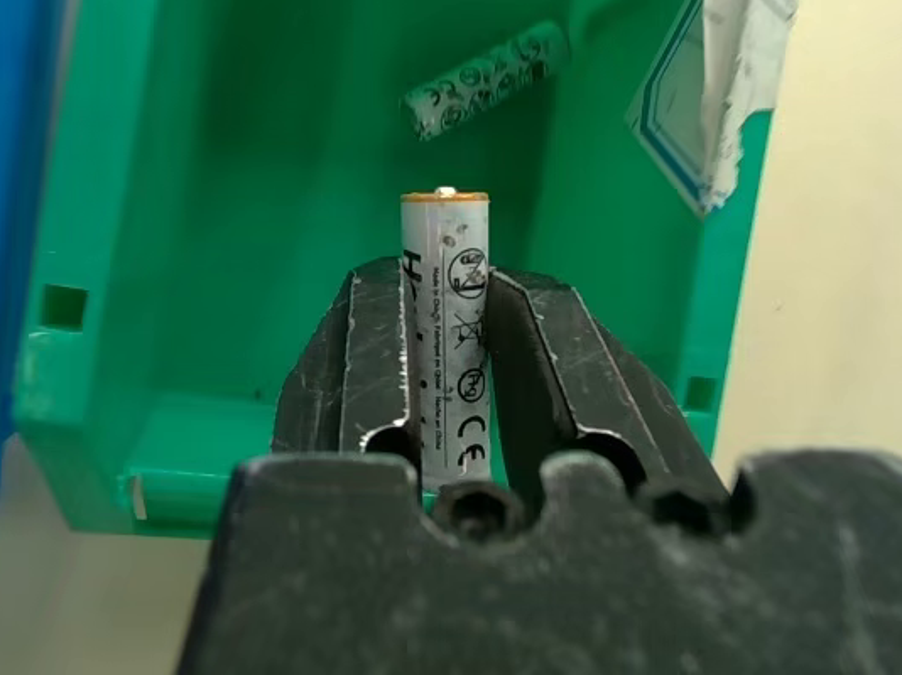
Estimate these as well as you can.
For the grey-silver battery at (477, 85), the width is 0.6 in.
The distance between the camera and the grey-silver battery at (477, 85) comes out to 7.7 in.
